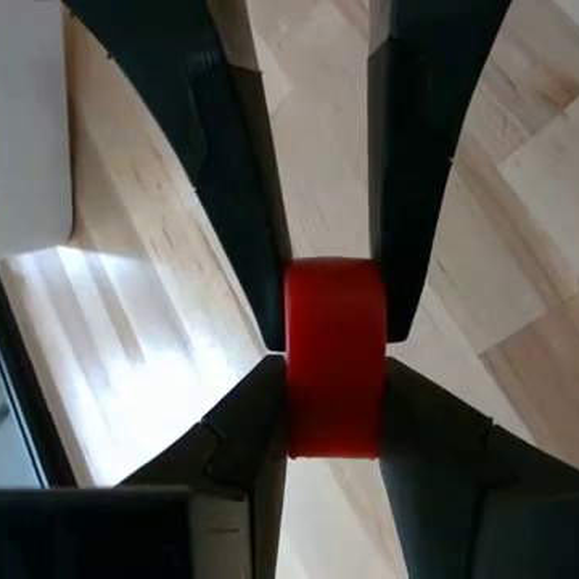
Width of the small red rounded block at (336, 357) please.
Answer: 1.7 cm
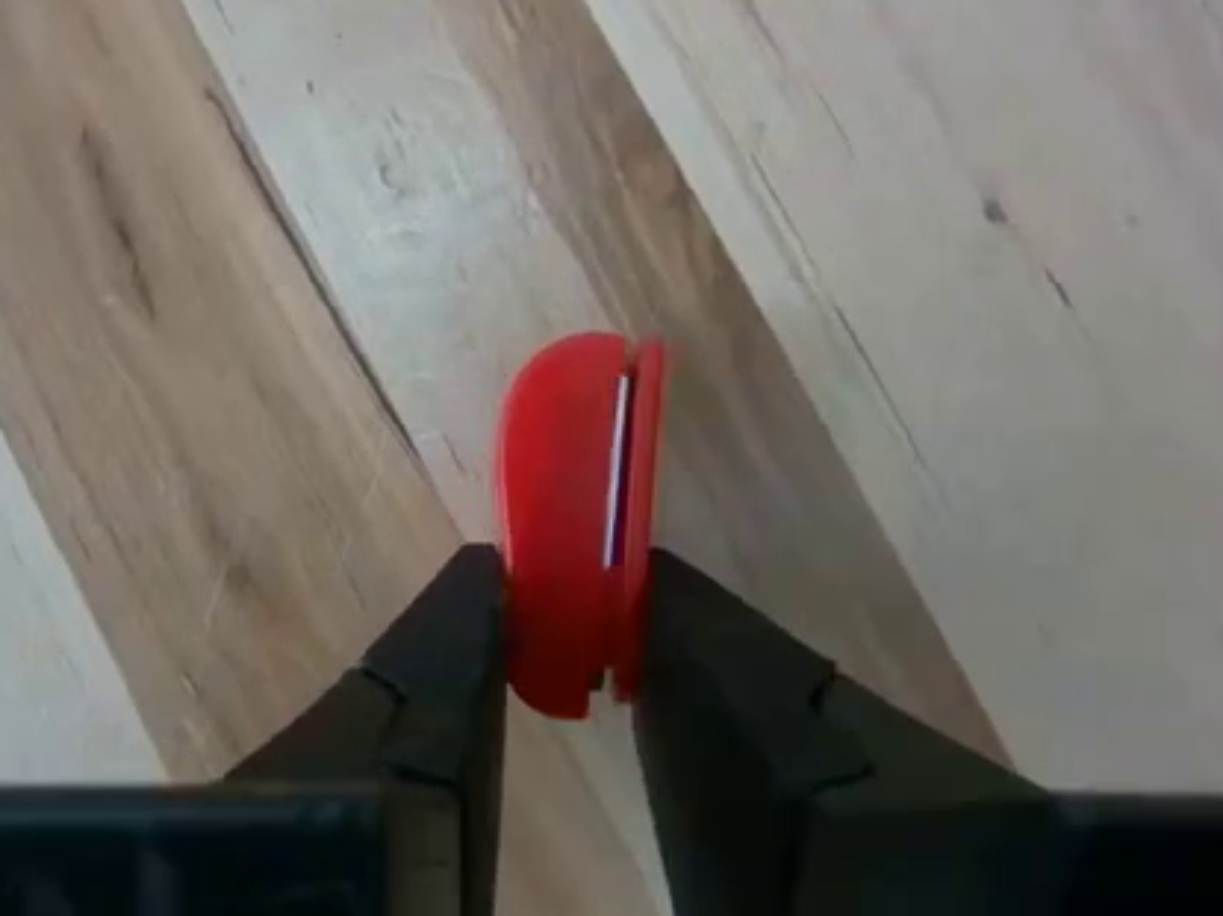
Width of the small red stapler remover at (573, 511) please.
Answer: 1.5 cm
